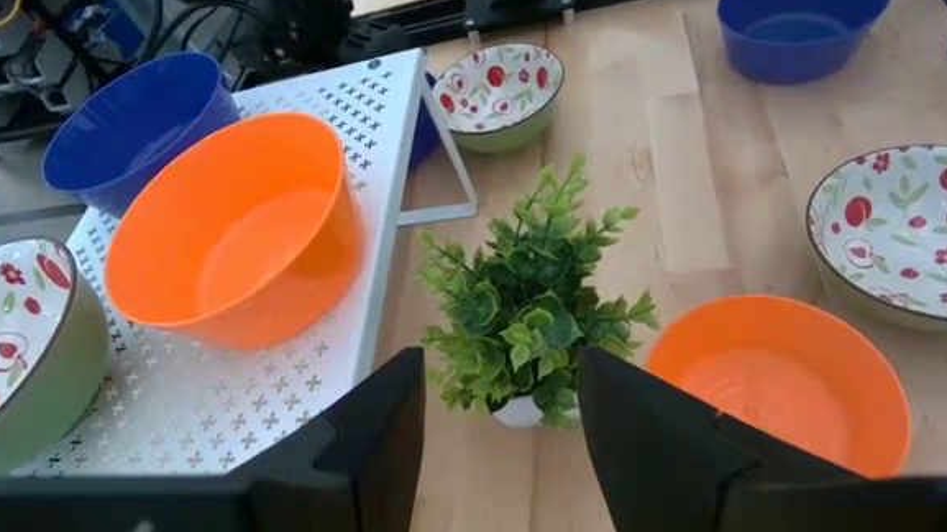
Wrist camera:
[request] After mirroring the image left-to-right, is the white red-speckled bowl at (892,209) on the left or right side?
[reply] left
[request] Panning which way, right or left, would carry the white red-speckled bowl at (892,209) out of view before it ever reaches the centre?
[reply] left
